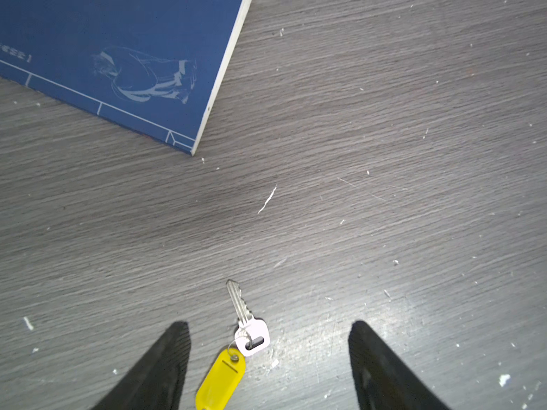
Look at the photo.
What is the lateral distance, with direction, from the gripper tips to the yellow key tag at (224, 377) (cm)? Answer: Left: 3.0 centimetres
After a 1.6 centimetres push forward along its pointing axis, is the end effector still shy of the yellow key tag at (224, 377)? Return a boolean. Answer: True
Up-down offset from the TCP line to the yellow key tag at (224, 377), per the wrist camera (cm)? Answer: Down: 9.7 centimetres
